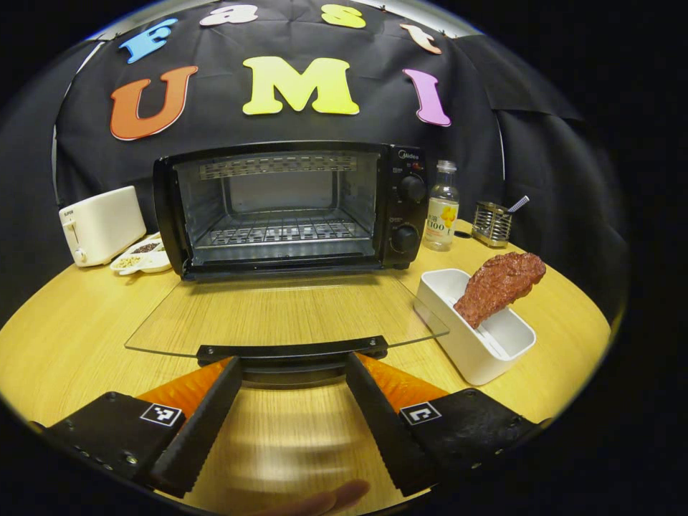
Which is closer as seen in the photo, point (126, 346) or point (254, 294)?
point (126, 346)

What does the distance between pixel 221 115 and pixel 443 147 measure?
0.703m

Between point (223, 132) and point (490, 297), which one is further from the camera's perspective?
point (223, 132)

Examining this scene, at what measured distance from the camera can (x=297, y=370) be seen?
0.139 m

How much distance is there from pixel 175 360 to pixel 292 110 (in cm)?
66.3

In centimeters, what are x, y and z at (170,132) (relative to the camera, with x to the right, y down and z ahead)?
(-44.0, -39.9, 39.5)

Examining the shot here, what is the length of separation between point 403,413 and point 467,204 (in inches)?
35.58

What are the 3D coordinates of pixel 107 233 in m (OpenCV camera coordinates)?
(-0.466, -0.061, 0.272)

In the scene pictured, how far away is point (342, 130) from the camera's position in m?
0.553

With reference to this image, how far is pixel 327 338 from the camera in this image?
209 mm

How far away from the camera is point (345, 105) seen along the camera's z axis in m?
0.525

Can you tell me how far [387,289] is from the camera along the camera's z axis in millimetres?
297

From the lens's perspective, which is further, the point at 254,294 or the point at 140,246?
the point at 140,246

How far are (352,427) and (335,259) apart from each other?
0.222 meters

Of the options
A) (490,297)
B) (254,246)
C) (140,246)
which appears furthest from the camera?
(140,246)

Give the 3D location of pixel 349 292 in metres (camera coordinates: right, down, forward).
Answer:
(0.008, 0.049, 0.286)

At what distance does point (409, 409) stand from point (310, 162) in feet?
0.889

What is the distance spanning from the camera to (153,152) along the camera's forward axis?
0.397 meters

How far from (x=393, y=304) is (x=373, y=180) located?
0.171 m

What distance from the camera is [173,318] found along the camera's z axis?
0.203 meters

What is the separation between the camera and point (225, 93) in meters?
0.404

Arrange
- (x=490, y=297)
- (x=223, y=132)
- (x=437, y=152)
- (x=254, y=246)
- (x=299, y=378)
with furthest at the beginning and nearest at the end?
(x=437, y=152)
(x=223, y=132)
(x=254, y=246)
(x=490, y=297)
(x=299, y=378)

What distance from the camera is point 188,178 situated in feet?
0.753
